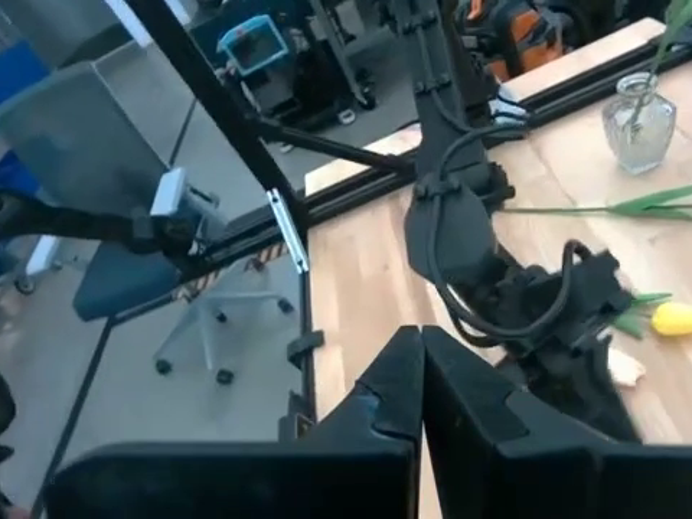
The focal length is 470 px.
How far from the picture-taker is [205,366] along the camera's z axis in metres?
2.05

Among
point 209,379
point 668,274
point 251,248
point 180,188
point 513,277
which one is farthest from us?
point 209,379

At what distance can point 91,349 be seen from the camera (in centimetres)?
255.8

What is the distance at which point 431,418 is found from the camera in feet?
0.29

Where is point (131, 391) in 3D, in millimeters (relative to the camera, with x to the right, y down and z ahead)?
(-964, 598, 2168)

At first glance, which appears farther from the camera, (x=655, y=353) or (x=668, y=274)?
(x=668, y=274)

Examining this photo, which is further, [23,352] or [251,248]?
[23,352]

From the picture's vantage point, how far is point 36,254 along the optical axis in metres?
1.83

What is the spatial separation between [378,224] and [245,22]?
217.6 centimetres

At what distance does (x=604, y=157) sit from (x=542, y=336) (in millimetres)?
469

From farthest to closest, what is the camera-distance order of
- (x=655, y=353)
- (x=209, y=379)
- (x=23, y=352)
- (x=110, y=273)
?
(x=23, y=352)
(x=209, y=379)
(x=110, y=273)
(x=655, y=353)

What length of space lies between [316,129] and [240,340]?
1564mm

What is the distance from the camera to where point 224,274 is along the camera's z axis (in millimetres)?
2248

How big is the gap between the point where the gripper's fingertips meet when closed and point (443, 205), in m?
0.23

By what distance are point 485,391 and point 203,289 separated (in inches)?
86.52

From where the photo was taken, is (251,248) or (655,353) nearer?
(655,353)

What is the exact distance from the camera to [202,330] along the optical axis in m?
2.04

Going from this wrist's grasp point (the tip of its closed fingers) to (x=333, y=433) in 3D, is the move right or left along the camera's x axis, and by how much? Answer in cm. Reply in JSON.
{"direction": "left", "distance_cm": 2.0}

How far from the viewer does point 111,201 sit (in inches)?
73.12

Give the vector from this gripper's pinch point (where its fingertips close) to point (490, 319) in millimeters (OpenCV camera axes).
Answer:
(95, 27, 247)

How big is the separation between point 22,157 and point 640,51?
1.93 metres

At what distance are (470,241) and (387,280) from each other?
1.309 ft

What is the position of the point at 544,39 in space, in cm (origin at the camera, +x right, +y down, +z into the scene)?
(80.3, -88.9, 182.2)

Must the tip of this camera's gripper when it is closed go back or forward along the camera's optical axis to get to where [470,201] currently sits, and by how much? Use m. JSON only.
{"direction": "forward", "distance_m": 0.208}

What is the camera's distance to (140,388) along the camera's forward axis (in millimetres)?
2157

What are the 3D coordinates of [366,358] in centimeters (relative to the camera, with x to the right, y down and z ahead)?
(3.0, 13.4, 63.0)

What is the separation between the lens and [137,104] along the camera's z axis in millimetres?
5113
